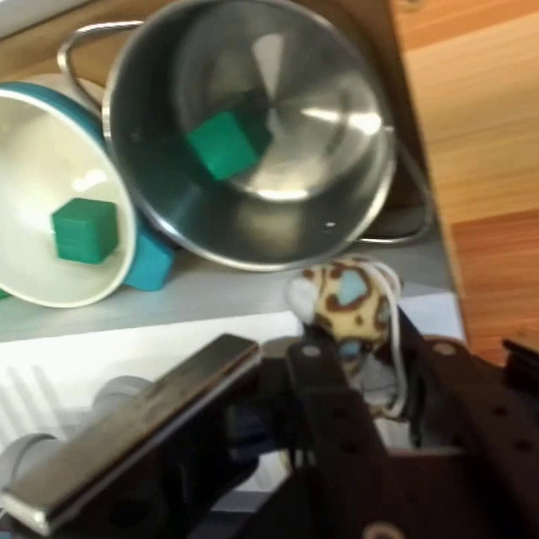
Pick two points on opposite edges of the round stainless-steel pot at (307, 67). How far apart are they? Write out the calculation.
Actual size ~ 12.9 cm
Opposite edges: (105, 135), (394, 135)
Size in pixels = 394 - 105 = 289 px
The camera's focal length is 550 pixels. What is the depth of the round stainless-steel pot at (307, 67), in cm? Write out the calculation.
Distance = focal length * actual size / size in pixels = 550 * 12.9 / 289 = 24.6 cm
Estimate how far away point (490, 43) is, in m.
0.166
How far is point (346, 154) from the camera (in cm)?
27.2
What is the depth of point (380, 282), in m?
0.148
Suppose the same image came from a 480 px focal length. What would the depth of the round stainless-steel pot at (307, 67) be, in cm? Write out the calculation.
Distance = focal length * actual size / size in pixels = 480 * 12.9 / 289 = 21.4 cm
